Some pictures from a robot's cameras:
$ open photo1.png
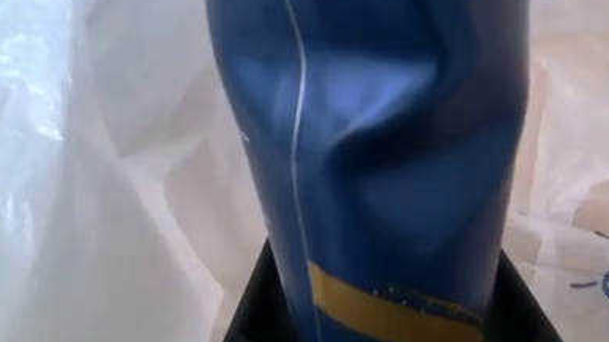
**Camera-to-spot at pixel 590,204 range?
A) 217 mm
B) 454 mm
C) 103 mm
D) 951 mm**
A

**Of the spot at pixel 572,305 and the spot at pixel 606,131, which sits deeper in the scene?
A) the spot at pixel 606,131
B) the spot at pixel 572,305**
A

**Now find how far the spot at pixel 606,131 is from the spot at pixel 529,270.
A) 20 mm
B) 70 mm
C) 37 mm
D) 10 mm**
B

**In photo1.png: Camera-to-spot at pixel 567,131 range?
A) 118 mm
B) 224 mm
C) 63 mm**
B

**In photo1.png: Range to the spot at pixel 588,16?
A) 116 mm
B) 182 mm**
B

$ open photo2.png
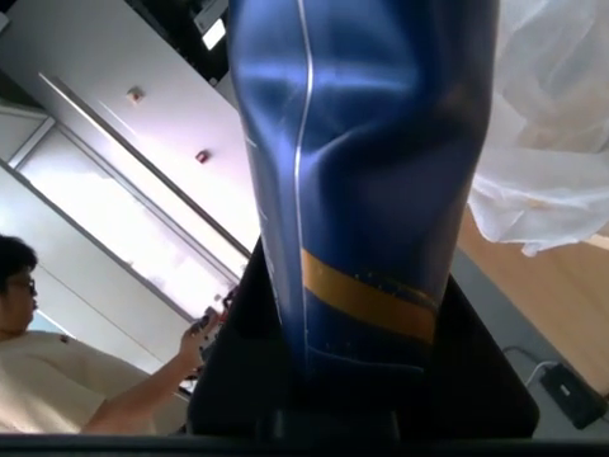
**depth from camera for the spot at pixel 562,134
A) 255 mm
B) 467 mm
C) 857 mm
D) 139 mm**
B

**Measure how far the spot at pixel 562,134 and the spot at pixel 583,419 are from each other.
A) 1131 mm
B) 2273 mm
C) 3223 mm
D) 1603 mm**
A

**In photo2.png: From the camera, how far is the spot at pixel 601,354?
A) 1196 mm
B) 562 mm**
A

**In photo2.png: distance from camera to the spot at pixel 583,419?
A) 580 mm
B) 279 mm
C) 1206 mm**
C

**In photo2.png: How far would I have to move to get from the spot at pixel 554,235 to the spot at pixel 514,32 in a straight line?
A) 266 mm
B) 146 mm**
A

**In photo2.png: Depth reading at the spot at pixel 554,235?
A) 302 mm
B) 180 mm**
A

